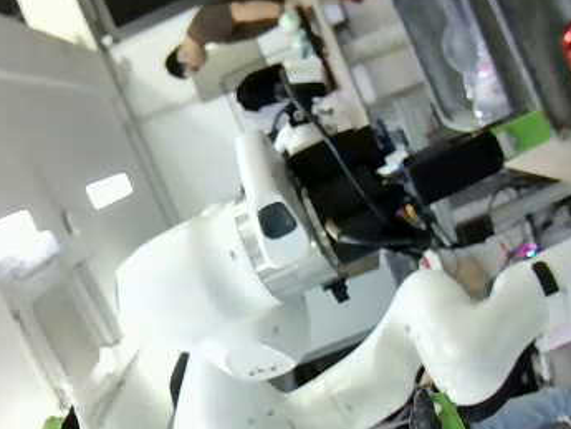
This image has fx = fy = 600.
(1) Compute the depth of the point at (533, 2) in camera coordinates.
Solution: ~53.8 centimetres
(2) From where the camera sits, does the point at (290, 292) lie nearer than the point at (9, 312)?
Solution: Yes
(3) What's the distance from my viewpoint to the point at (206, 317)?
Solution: ~44.3 centimetres
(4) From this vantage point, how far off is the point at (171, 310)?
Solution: ~44.4 centimetres
